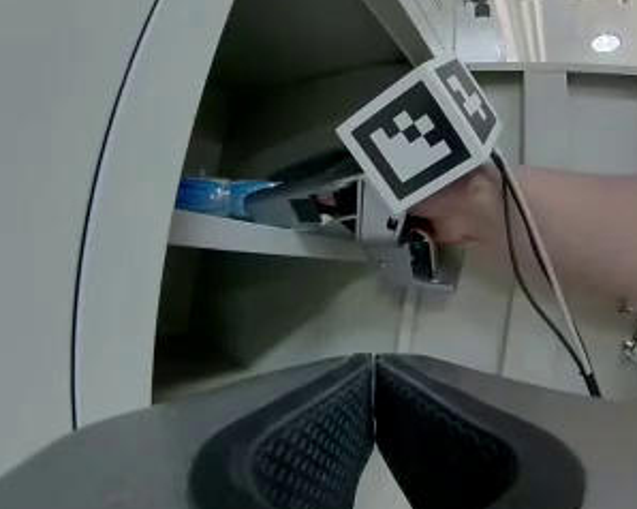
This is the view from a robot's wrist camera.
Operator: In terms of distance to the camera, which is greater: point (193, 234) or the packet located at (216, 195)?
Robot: The packet located at (216, 195).
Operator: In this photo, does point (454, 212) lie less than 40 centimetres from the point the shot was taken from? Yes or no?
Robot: Yes.
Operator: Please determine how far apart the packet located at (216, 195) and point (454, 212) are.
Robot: 19.1 centimetres.
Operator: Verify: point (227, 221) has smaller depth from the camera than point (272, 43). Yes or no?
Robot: Yes.
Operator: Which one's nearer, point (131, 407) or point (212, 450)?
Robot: Point (212, 450).
